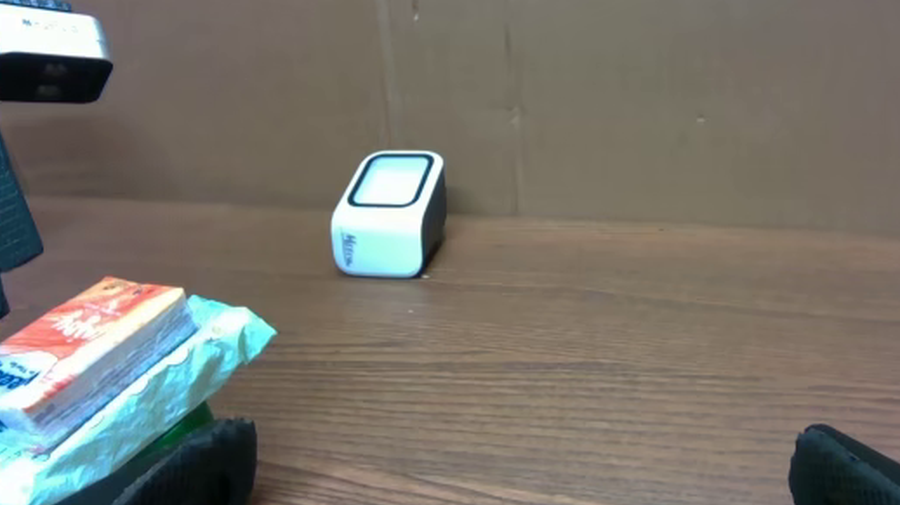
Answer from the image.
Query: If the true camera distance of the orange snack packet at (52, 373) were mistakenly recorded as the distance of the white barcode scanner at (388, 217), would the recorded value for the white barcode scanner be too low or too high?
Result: Too low
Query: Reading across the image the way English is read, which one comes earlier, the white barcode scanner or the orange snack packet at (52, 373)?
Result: The orange snack packet
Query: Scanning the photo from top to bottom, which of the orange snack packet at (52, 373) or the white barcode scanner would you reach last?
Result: The orange snack packet
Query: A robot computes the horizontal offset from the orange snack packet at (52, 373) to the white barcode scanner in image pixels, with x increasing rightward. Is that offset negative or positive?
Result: Positive
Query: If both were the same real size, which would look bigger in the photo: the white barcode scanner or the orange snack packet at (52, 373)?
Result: The orange snack packet
